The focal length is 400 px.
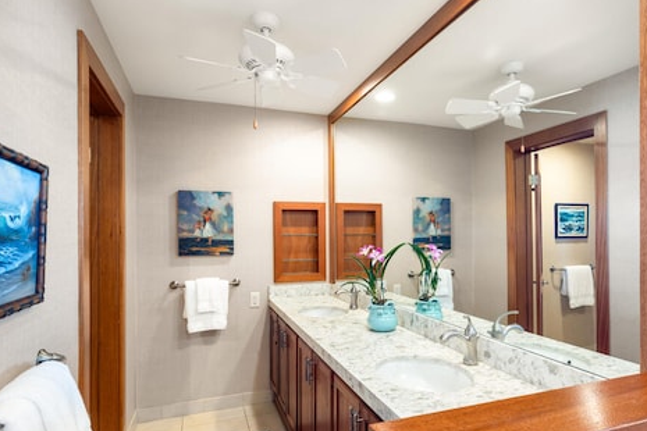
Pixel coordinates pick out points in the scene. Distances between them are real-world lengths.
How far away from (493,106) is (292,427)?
88.8 inches

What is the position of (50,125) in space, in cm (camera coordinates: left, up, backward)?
(93, 30, -150)

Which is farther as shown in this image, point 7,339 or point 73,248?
point 73,248

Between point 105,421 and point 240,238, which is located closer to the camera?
point 105,421

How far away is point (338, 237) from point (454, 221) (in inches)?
56.3

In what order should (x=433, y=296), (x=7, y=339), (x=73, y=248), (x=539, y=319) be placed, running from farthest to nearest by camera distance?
(x=433, y=296) > (x=73, y=248) > (x=539, y=319) > (x=7, y=339)

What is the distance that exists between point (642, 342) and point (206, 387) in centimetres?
314

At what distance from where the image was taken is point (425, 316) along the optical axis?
2081 mm

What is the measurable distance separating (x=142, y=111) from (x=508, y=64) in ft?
9.04

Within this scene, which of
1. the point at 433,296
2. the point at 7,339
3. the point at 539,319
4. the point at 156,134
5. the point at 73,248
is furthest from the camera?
the point at 156,134

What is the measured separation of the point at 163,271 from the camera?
10.7 feet

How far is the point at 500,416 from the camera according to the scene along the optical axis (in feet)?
2.15

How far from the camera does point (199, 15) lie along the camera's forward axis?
2.17m

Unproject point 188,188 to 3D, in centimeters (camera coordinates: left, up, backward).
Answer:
(106, 20, -334)

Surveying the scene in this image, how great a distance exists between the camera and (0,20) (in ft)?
3.87

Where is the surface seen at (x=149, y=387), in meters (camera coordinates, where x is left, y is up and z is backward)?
(1.35, -1.36, -3.18)

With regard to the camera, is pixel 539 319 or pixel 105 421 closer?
pixel 539 319

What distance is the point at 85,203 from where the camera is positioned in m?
1.87

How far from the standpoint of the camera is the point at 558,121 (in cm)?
133

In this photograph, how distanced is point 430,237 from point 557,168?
88 cm

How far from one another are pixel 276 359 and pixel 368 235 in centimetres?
123

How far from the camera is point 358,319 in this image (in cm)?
261

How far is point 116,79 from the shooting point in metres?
2.66
